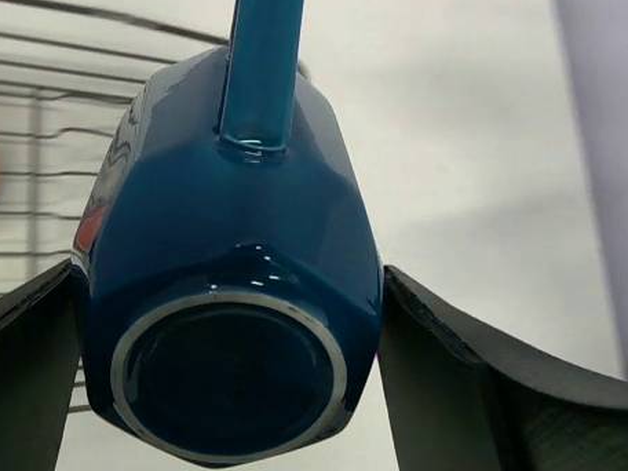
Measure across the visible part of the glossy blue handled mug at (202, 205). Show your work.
Actual size ≈ 6.1 cm
Edge pixels: (82, 222), (355, 185)
Size in the image = sqrt((355 - 82)^2 + (222 - 185)^2) = 275 px
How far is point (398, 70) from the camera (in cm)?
63.3
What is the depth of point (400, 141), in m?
0.62
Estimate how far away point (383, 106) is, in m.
0.62
